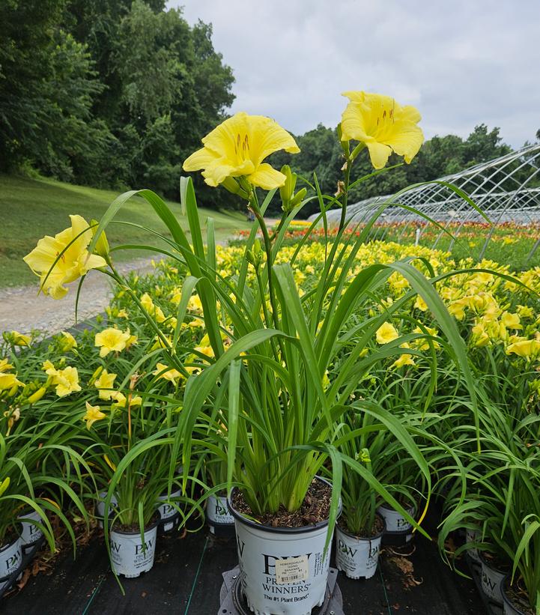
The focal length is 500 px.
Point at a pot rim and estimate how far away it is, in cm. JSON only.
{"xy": [278, 529], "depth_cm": 75.5}
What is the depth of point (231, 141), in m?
0.653
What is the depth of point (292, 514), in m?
0.830
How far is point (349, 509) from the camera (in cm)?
104.4
